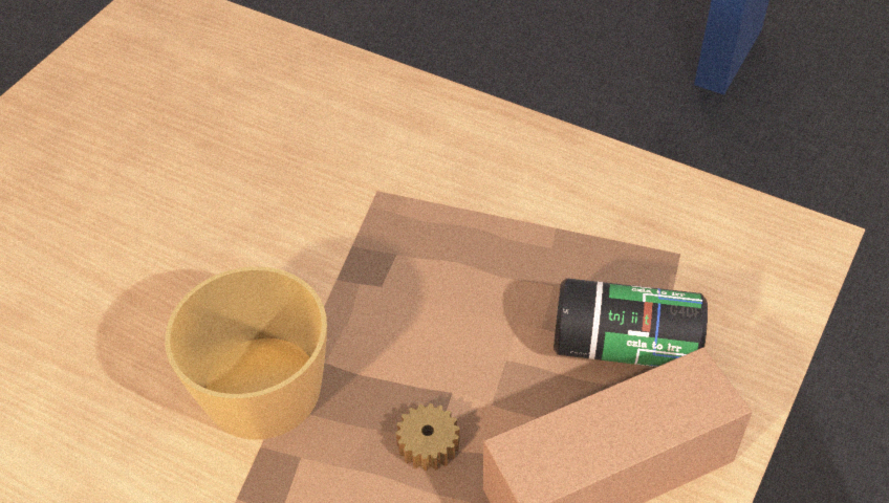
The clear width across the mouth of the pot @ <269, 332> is 120 millimetres.
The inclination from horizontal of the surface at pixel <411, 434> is 0°.
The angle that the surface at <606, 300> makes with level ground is 3°.
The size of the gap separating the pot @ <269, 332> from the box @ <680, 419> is 146 millimetres.
